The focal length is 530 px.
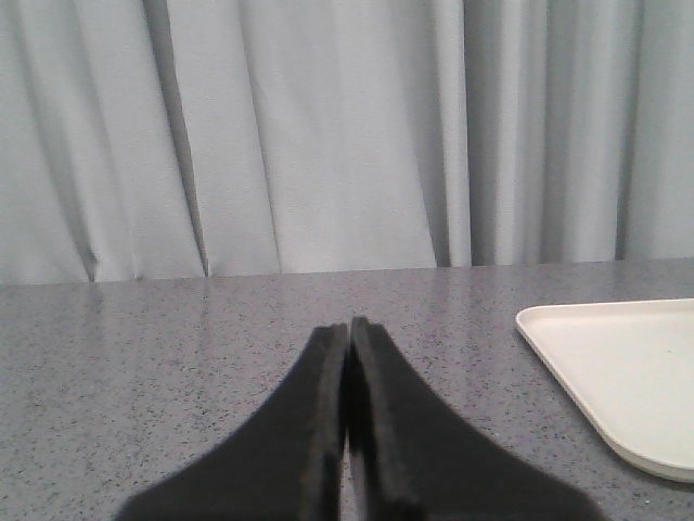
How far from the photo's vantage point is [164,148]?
23.84 inches

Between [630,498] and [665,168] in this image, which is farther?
[665,168]

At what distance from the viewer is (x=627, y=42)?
1.981 feet

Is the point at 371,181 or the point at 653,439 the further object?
the point at 371,181

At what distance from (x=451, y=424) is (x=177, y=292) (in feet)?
1.821

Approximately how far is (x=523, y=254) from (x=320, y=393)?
0.622m

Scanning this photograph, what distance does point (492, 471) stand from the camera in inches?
2.43

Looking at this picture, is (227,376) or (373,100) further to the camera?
(373,100)

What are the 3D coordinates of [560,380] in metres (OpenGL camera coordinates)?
(0.136, -0.092, -0.343)

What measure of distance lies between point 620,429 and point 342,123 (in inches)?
16.61

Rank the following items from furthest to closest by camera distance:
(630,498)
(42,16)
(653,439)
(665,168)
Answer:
(665,168) → (42,16) → (653,439) → (630,498)

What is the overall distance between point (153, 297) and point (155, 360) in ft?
0.528

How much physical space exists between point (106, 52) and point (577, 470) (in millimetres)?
582

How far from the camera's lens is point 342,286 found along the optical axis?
583 mm

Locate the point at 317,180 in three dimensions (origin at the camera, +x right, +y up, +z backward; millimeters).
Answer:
(-36, 65, -627)

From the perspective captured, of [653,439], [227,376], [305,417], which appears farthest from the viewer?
[227,376]

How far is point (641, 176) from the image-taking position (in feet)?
2.143

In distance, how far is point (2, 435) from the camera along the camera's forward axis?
32.9cm

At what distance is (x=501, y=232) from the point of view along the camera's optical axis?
65.1 cm

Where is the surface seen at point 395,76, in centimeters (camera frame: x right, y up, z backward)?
(5.3, 17.9, -59.8)

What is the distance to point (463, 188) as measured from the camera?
63.2 cm

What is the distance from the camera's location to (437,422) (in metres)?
0.074

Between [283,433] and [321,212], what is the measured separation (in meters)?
0.567
